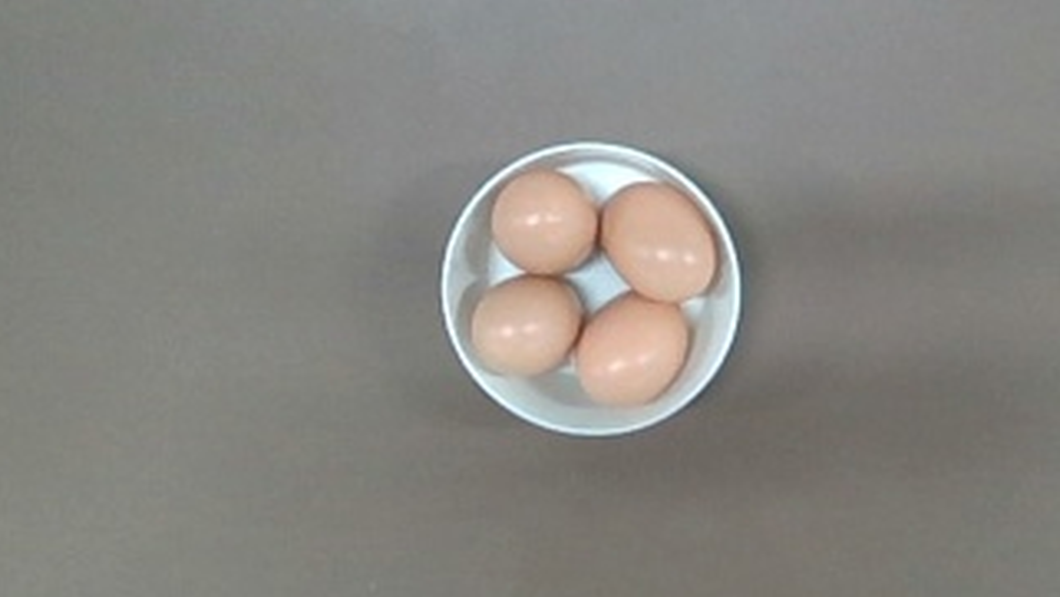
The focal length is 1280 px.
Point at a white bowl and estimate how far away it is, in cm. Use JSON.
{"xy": [602, 166], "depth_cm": 53.9}
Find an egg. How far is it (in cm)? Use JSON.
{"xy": [655, 232], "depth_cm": 50.7}
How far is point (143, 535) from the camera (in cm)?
57.8
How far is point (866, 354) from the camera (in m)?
0.56
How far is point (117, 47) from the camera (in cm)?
54.9
